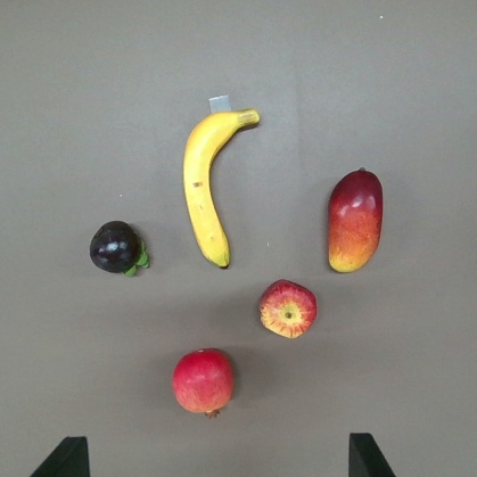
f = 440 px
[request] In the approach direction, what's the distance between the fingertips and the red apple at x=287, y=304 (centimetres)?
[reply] 35.5
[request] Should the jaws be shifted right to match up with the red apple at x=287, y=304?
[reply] yes
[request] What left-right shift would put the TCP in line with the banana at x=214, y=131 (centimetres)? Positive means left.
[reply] +3.0
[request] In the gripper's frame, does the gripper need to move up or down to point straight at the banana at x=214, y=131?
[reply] up
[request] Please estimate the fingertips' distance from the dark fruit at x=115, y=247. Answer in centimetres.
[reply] 39.1
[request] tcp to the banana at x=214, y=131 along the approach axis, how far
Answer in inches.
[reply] 14.2
